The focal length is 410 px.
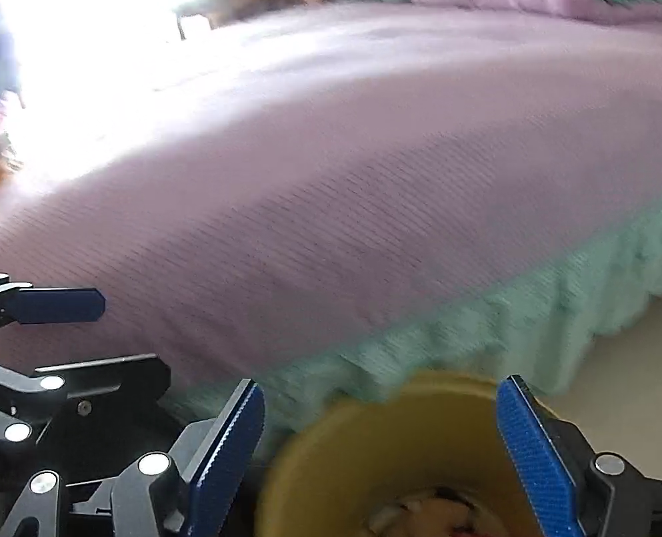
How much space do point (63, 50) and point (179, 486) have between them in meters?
3.10

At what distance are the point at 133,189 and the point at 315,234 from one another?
0.12 m

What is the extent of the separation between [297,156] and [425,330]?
0.18m

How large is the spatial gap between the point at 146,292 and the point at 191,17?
90.13 inches

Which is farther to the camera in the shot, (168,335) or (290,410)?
(290,410)

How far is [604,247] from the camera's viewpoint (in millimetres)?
366

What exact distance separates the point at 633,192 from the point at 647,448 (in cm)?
43.5

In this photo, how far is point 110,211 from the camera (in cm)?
23.1

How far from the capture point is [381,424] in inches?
15.35

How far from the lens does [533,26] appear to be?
1.459 feet

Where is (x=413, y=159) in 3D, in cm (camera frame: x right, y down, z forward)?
(5.1, -6.9, 24.8)

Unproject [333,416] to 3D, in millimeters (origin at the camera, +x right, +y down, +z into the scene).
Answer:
(0, 135, 358)

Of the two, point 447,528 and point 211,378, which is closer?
point 211,378

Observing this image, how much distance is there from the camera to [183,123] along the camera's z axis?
30.1 centimetres

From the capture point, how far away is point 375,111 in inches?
10.55

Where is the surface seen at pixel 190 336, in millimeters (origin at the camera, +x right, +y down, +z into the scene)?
(-87, 41, 239)

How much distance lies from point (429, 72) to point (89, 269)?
0.940 ft

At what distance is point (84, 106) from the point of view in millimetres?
560

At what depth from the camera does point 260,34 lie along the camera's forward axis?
0.79m

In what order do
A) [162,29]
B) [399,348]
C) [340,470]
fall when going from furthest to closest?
[162,29] > [340,470] > [399,348]

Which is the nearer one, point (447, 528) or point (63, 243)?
point (63, 243)

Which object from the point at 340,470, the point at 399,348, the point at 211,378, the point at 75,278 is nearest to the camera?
the point at 75,278

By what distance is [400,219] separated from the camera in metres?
0.25
